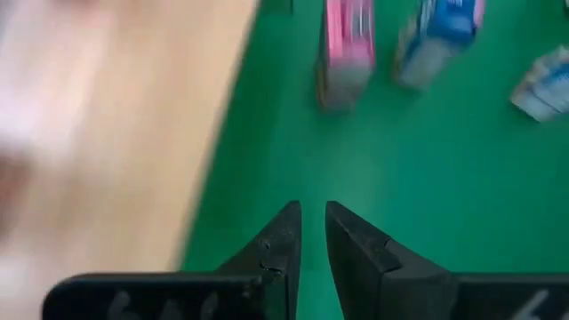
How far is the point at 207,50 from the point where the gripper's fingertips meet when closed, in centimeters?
16.9

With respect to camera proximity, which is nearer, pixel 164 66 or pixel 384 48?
pixel 164 66

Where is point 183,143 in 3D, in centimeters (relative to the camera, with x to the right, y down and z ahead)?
(-7.5, -1.4, 21.0)

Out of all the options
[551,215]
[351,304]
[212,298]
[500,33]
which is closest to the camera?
[212,298]

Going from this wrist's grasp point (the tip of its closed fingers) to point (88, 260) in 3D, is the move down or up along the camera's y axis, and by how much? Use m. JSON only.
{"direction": "down", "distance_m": 0.048}

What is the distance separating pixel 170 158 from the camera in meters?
0.208

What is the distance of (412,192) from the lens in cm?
34.5

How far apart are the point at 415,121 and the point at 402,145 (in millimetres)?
36

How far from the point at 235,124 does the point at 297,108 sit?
8.1cm

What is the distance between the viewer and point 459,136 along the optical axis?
355mm

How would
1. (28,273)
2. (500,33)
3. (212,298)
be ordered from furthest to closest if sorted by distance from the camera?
1. (500,33)
2. (28,273)
3. (212,298)

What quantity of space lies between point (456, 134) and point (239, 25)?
0.289 m

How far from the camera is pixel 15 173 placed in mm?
198

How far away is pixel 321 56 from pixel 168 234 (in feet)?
0.771

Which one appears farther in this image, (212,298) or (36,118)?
(36,118)

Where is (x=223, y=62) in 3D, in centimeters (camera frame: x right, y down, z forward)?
(-4.8, -7.6, 21.9)

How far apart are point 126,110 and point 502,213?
0.409m

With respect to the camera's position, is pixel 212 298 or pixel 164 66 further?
pixel 164 66

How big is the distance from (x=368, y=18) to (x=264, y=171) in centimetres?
19.7

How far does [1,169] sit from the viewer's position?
190mm

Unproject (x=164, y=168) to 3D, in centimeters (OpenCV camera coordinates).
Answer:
(-8.8, 0.4, 20.7)

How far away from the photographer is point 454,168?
13.73 inches

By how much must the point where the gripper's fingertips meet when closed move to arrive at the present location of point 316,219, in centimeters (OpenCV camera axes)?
(2.5, 4.8, 23.3)

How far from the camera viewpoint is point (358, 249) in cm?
6.9

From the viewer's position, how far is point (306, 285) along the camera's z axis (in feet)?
1.085

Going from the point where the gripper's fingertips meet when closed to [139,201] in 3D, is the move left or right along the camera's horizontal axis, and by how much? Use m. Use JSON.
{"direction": "left", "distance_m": 0.115}

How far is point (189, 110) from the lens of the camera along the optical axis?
213 mm
